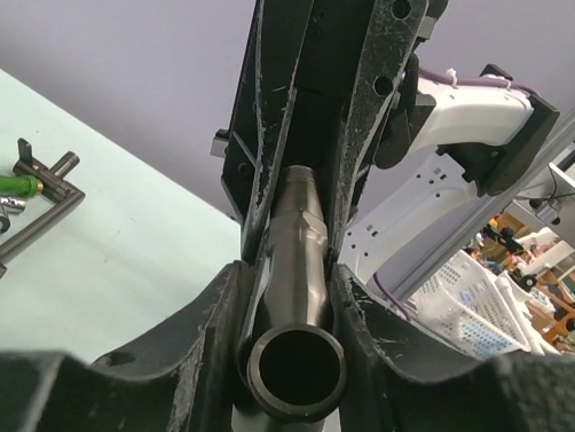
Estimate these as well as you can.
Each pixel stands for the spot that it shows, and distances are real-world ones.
pixel (x=346, y=86)–pixel (x=465, y=31) distance: 636 millimetres.
pixel (x=174, y=262) depth estimate: 627 millimetres.
farthest of pixel (x=458, y=259) and pixel (x=196, y=267): Pixel (x=458, y=259).
pixel (x=214, y=64) depth (from camera): 764 millimetres.
pixel (x=465, y=31) z distance from camera: 708 millimetres.
